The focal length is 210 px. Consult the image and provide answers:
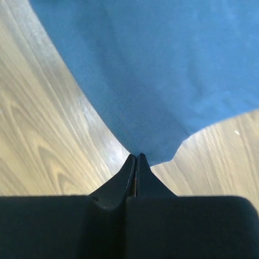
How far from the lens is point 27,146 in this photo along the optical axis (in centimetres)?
22.2

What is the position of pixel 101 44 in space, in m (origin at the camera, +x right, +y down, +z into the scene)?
(-0.021, -0.065, 0.165)

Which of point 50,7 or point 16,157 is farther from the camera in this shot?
point 16,157

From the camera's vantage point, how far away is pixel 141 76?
0.561 feet

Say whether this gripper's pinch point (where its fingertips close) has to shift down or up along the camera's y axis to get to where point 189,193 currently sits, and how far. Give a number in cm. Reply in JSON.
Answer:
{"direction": "down", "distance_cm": 5.3}

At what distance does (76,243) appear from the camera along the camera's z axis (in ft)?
0.109

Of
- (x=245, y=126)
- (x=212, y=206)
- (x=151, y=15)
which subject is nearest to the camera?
(x=212, y=206)

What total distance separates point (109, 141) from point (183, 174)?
0.288ft

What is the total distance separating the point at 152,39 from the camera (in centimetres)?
15.9

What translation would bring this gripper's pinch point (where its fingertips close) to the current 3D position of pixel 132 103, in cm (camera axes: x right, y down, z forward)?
(-0.3, -4.2, 3.0)

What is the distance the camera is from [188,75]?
168 mm

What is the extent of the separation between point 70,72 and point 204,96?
0.119 metres

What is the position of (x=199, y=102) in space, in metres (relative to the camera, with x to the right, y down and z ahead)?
(0.060, -0.023, 0.178)

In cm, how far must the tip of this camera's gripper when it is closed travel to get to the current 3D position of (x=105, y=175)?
9.4

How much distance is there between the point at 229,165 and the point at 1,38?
9.73 inches

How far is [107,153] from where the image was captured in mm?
223

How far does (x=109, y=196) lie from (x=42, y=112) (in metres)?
0.154

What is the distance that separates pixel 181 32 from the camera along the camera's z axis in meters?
0.155

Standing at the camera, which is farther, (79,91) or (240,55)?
(79,91)

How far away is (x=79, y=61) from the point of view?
0.174m

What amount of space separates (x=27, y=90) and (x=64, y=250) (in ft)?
0.644

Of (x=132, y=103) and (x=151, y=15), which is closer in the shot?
(x=151, y=15)

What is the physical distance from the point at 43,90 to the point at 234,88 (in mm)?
168

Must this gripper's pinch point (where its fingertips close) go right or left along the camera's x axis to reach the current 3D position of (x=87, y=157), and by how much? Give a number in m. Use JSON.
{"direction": "left", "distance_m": 0.049}

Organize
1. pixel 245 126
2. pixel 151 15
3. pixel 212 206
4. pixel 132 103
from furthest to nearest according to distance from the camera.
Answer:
pixel 245 126 > pixel 132 103 > pixel 151 15 > pixel 212 206

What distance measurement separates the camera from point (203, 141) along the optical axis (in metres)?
0.214

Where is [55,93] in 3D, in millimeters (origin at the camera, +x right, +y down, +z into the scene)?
(-68, -33, 200)
